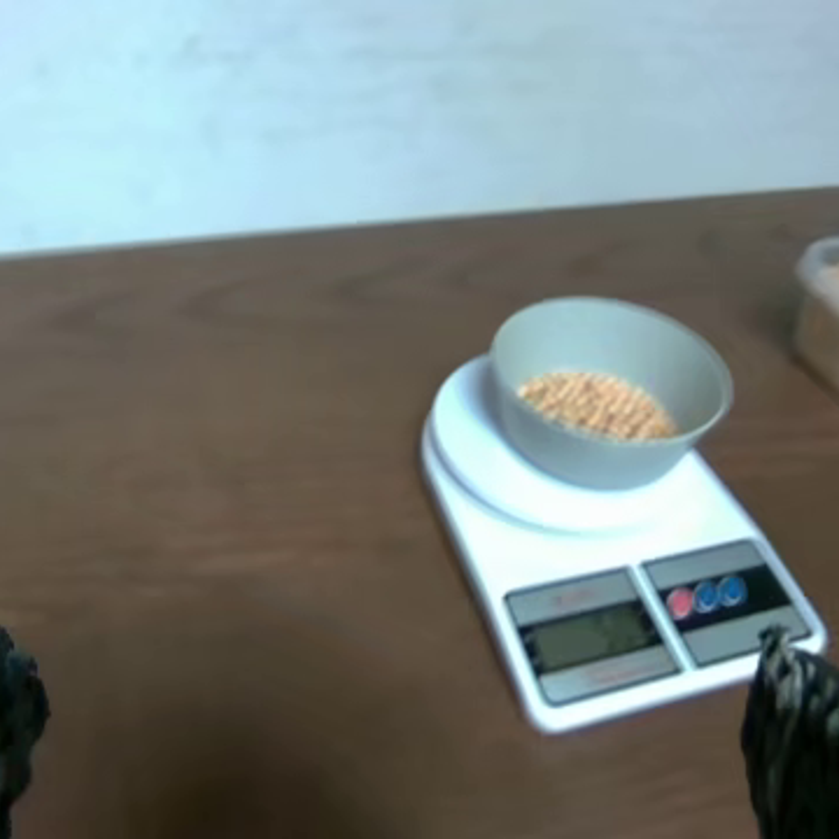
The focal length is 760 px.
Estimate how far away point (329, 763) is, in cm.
30.5
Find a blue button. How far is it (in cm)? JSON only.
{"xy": [732, 586], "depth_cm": 36.3}
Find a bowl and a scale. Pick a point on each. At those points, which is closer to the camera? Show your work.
Bowl: at (576, 334), depth ≈ 42.8 cm
Scale: at (635, 583), depth ≈ 35.9 cm
Comparison: 35.9 < 42.8
Closer: scale
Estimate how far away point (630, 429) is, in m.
0.391
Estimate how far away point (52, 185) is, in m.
0.560
